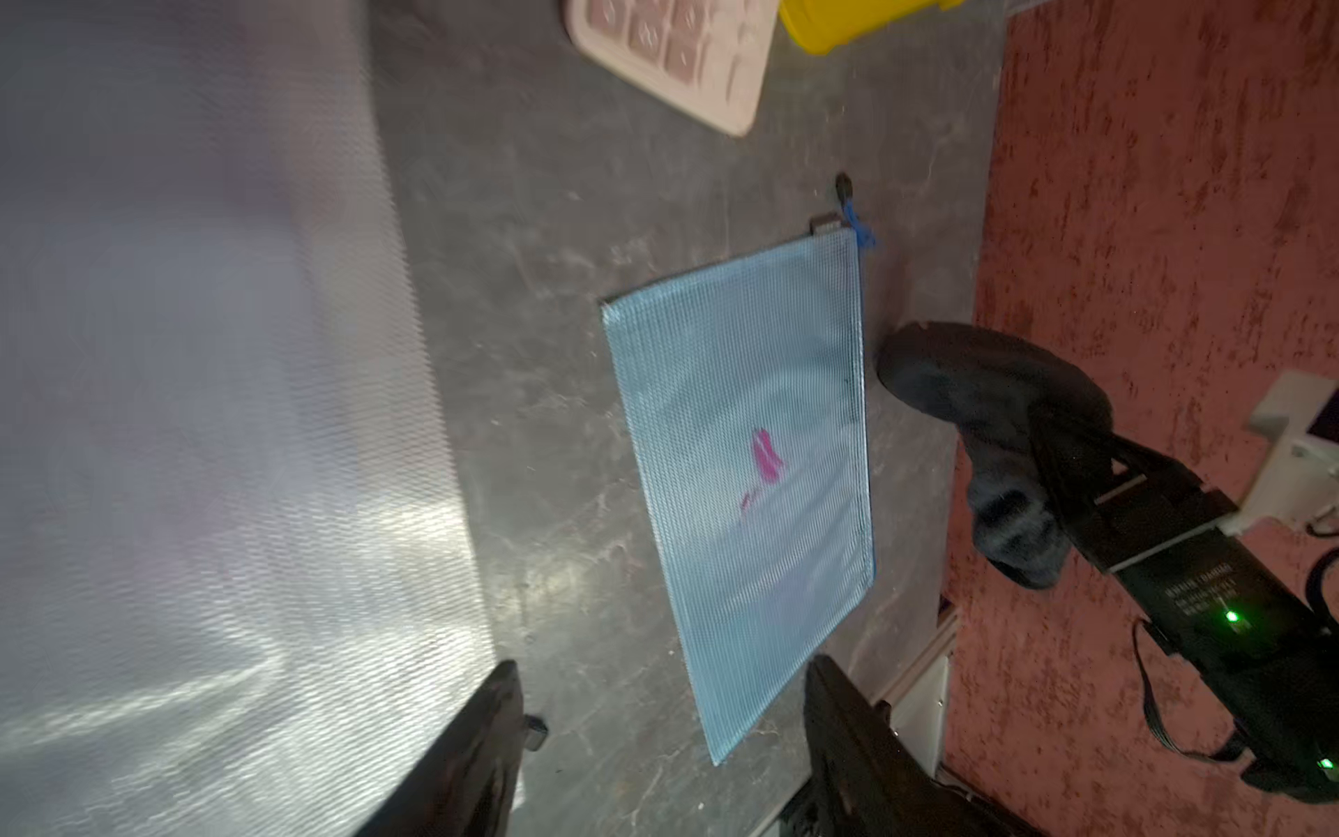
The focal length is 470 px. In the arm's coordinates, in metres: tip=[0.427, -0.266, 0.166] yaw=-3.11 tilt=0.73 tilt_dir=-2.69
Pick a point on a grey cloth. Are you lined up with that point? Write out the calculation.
Grey cloth: pixel (973, 376)
Spot straight below the gripper: (451, 483)
Error right in the picture: about 0.344 m
Error up in the picture: about 0.026 m
Picture right, in the arm's axes = (cos(yaw), sin(yaw)) = (cos(-3.11), sin(-3.11)) = (-1.000, -0.032)
Picture up, in the arm's axes = (-sin(yaw), cos(yaw)) = (0.032, -1.000)
Move = error right * picture right + error up * picture up = 0.344 * (-1.000, -0.032) + 0.026 * (0.032, -1.000) = (-0.343, -0.037) m
New position = tip + move = (0.427, -0.266) + (-0.343, -0.037) = (0.084, -0.303) m
Length of the move = sqrt((-0.343)^2 + (-0.037)^2) = 0.345 m
Lined up (within 0.02 m)? 0.345 >= 0.02, so no
